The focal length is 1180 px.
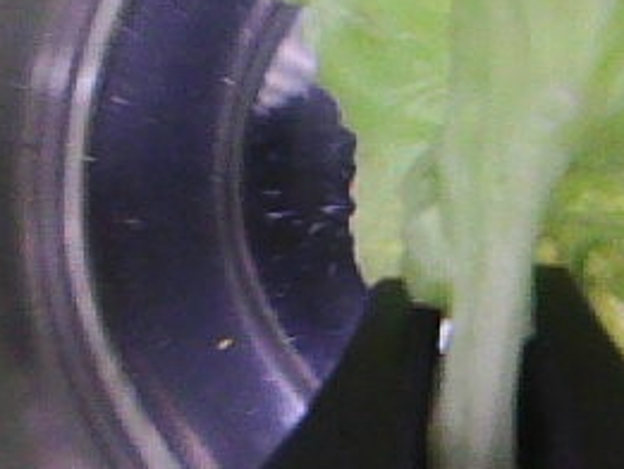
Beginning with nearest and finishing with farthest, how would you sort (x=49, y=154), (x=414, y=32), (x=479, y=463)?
(x=479, y=463)
(x=414, y=32)
(x=49, y=154)

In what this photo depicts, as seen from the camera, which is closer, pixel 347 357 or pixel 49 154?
pixel 347 357

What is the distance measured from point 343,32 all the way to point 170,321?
0.121 m

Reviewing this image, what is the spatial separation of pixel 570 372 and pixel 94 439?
0.145 meters

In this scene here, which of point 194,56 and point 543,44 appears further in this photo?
point 194,56

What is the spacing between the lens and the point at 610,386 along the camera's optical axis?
0.093m

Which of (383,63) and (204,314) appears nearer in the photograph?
(383,63)

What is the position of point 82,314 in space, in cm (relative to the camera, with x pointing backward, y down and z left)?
(-22.9, 1.4, 4.1)

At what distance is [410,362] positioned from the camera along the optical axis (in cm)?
9.8

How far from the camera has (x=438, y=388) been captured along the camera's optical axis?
3.77 inches

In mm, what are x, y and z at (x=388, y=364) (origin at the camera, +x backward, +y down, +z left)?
(-98, 10, -6)

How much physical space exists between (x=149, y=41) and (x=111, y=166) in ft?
0.089

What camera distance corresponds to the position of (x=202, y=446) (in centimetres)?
23.3

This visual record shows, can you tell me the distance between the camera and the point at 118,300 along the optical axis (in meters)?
0.232

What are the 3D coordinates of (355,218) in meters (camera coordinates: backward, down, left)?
(-0.132, -0.002, -0.005)

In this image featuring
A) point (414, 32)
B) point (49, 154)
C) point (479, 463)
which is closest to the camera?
point (479, 463)

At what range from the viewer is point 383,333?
0.341 ft

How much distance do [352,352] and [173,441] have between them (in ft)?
0.449

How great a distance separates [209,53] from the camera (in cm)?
24.6

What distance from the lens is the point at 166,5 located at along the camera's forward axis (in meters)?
0.245

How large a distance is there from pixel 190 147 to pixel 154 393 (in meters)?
0.048

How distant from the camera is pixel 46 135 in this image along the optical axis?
0.768ft
